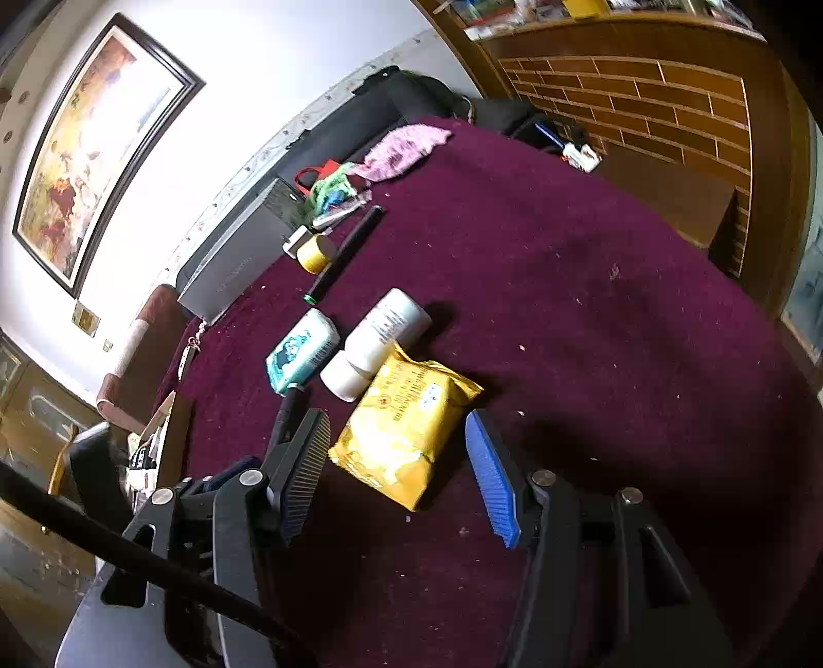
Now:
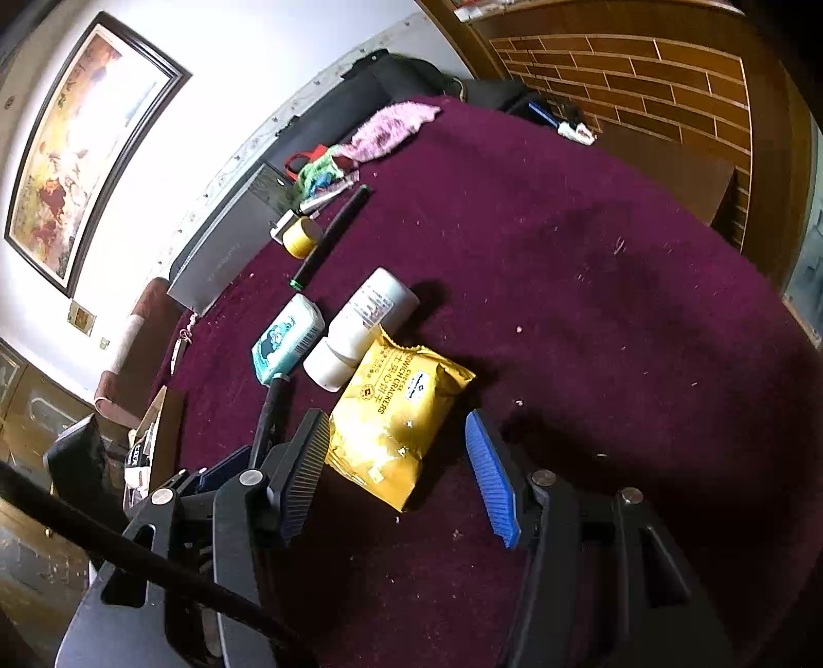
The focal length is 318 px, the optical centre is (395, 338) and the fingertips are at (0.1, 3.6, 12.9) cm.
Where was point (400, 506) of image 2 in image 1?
[412, 507]
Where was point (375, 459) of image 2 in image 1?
[389, 462]
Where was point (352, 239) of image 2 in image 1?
[365, 258]
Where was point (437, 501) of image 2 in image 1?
[445, 502]
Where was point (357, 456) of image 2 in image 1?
[372, 460]
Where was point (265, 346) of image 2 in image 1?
[281, 357]
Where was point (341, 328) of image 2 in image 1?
[357, 342]
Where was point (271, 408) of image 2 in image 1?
[286, 417]
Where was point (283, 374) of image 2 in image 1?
[298, 384]
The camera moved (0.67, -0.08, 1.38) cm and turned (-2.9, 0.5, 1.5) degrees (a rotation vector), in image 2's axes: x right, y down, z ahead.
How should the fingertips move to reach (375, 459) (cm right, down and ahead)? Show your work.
Same point in image 1: (389, 462)
Lens distortion: too large to triangulate
Depth by eye ≈ 13.4 cm
Right of the camera ≈ -0.9 cm
Down from the camera ≈ 5.4 cm
From the fingertips = (right, down, depth) - fingertips = (-0.9, 5.4, 13.4) - (0.1, 3.6, 12.9) = (-1.0, 1.8, 0.5) cm
Would closing now pinch that exact spot? maybe
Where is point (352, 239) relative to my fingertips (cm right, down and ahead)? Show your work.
Same point in image 1: (365, 258)
Lens distortion: small
Corrected for the turn = (365, 258) rotated by (2.9, -0.5, -1.5) degrees = (359, 241)
Parallax in x = 359 - 352 = 7 px, too small to triangulate
Depth by eye ≈ 30.5 cm
Right of the camera ≈ -4.4 cm
Down from the camera ≈ -9.9 cm
From the fingertips = (right, down, depth) - fingertips = (-4.4, -9.9, 30.5) - (0.1, 3.6, 12.9) = (-4.5, -13.5, 17.6) cm
Would closing now pinch that exact spot? no
